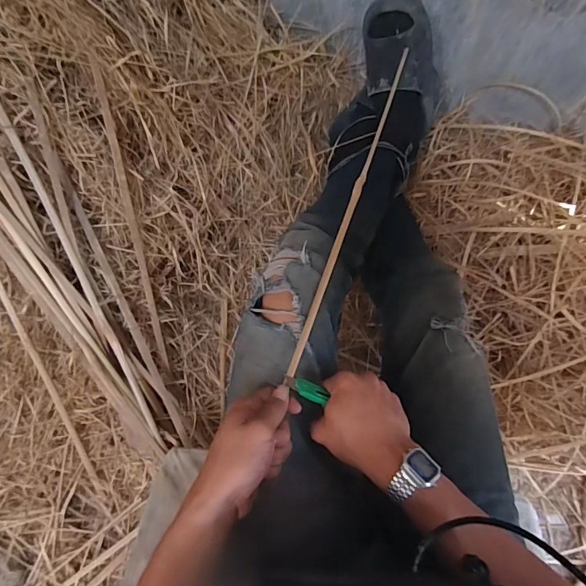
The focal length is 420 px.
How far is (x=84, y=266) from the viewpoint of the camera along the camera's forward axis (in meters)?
0.69

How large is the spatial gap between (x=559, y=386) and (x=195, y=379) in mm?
642

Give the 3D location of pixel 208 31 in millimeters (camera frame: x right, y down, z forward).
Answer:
(-156, -482, 776)

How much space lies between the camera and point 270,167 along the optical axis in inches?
34.65

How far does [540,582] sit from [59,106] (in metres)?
0.81

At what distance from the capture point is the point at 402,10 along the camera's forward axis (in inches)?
27.36

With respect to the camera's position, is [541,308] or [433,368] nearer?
[433,368]

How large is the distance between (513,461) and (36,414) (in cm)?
82.3

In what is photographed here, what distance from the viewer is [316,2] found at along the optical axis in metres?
0.81

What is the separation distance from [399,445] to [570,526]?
54.7cm

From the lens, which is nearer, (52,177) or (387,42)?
(52,177)

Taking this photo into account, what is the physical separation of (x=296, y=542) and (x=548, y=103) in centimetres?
86.1

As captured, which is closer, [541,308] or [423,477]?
[423,477]

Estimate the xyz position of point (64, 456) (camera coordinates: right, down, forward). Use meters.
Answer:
(-0.399, 0.286, 0.738)

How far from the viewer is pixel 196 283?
803 mm

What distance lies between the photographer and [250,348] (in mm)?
489

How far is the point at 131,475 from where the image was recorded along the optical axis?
0.76 m

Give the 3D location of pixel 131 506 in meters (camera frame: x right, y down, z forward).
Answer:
(-0.286, 0.378, 0.747)

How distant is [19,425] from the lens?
2.435 feet

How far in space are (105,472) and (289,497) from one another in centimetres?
46.6

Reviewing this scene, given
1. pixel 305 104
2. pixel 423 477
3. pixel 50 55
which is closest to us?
pixel 423 477

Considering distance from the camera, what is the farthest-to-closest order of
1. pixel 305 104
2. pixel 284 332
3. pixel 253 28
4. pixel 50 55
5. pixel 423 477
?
pixel 305 104, pixel 253 28, pixel 50 55, pixel 284 332, pixel 423 477

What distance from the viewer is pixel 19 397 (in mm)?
739
